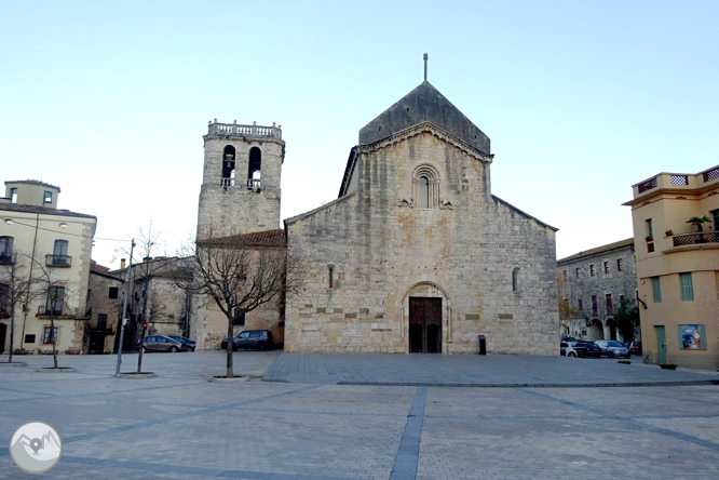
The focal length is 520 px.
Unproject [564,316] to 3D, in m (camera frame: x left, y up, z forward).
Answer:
(-23.23, -8.64, 58.66)

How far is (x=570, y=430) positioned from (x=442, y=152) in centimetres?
2294

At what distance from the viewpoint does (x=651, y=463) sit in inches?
276

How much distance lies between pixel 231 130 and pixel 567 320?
4303 cm

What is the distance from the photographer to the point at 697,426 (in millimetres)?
9820

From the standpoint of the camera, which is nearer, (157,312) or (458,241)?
(458,241)

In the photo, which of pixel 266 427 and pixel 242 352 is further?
pixel 242 352

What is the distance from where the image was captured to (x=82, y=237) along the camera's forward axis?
37.9 metres

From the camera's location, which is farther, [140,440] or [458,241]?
[458,241]

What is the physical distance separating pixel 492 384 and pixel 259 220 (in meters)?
29.9

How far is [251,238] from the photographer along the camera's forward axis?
35156 millimetres

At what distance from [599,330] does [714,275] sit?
107 feet

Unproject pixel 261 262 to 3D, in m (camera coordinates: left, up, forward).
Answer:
(4.62, -1.05, 24.44)

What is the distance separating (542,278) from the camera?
29.4 m

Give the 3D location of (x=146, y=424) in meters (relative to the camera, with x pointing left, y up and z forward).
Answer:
(3.78, -3.26, 9.16)

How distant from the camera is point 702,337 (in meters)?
24.3

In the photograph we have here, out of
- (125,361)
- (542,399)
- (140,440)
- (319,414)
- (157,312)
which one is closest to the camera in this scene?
(140,440)

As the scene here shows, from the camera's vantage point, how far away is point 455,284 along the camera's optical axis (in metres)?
28.9

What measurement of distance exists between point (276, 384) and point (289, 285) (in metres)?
11.5

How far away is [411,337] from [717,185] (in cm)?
1722

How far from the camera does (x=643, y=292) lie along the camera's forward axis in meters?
28.4

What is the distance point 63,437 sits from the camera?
26.0 feet

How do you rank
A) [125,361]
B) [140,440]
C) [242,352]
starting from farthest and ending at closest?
1. [242,352]
2. [125,361]
3. [140,440]
